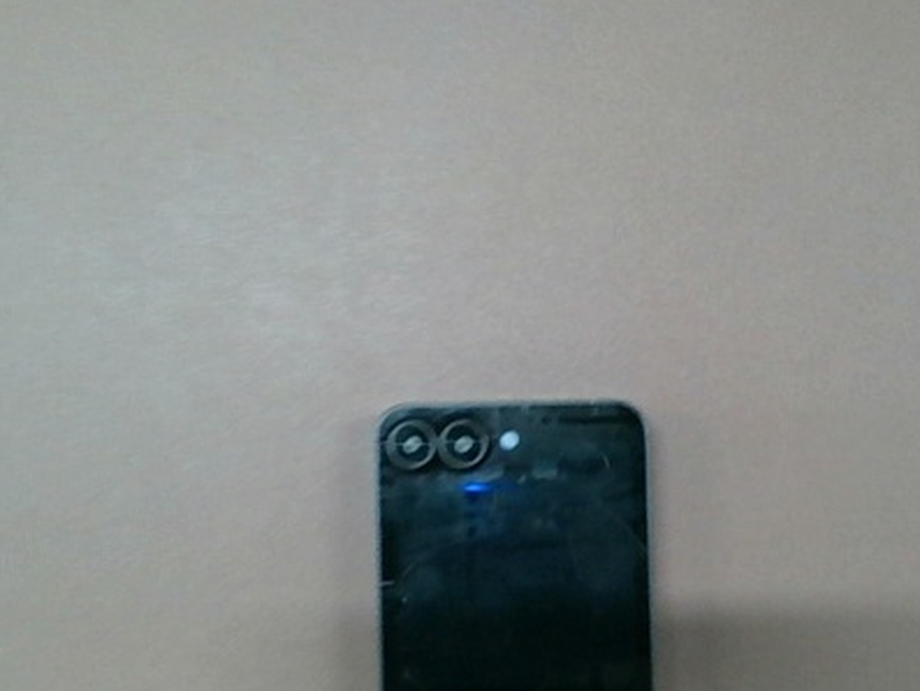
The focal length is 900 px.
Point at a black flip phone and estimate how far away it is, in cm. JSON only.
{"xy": [510, 499], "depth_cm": 24.0}
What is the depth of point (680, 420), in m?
0.25
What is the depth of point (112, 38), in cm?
24.7
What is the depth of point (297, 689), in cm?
24.7
